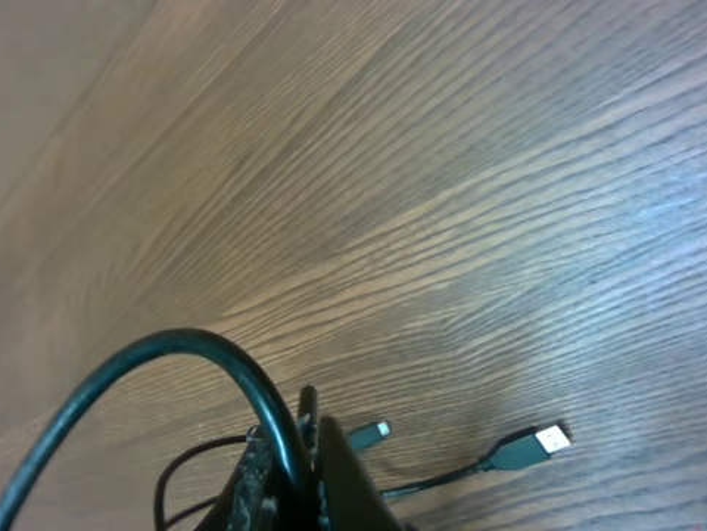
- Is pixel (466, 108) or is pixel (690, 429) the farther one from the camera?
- pixel (466, 108)
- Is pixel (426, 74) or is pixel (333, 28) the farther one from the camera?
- pixel (333, 28)
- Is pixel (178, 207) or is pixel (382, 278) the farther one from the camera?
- pixel (178, 207)
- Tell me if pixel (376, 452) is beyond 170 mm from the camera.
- yes
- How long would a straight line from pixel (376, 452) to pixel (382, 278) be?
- 113 mm
